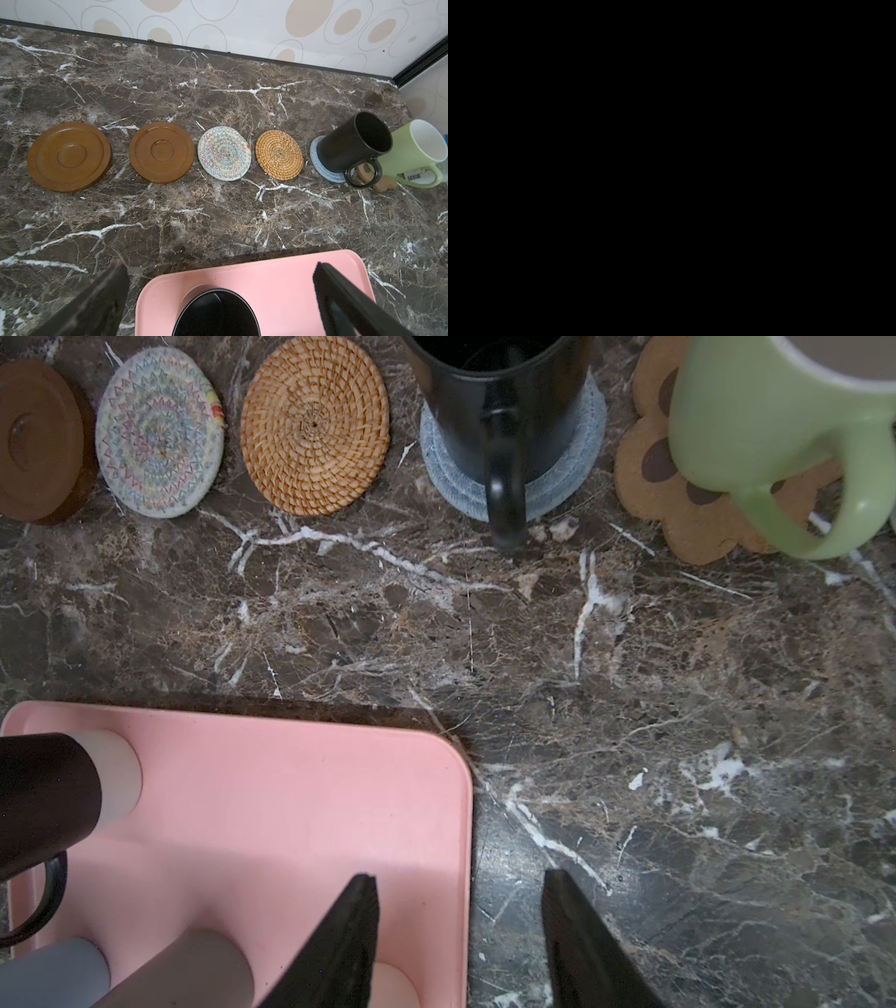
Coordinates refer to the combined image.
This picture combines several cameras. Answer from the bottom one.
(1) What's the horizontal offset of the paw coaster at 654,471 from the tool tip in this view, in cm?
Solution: right 11.0
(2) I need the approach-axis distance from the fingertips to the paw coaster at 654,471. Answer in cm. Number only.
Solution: 17.5
